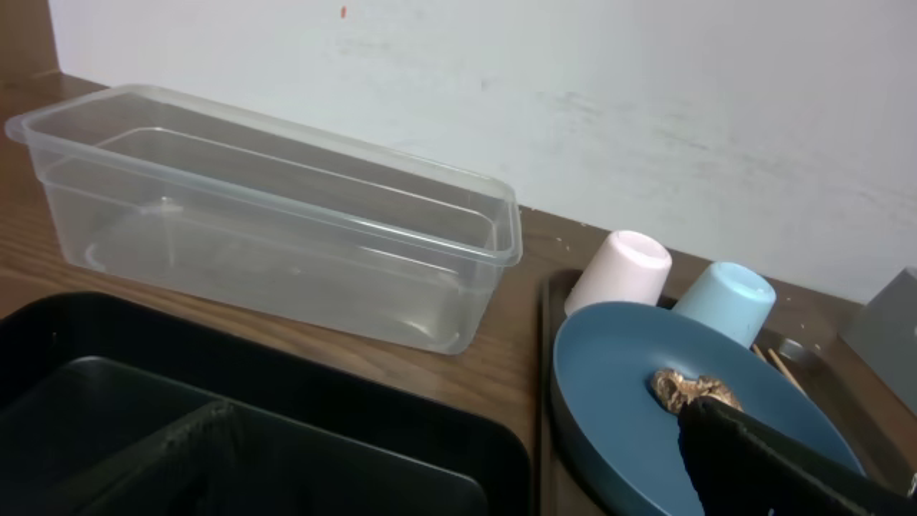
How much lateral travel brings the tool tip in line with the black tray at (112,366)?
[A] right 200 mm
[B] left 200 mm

[B] left 200 mm

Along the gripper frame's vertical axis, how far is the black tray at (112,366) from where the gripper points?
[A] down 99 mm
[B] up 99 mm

[A] down 99 mm

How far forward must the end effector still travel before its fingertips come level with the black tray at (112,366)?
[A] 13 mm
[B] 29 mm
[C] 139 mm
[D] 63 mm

[C] 139 mm

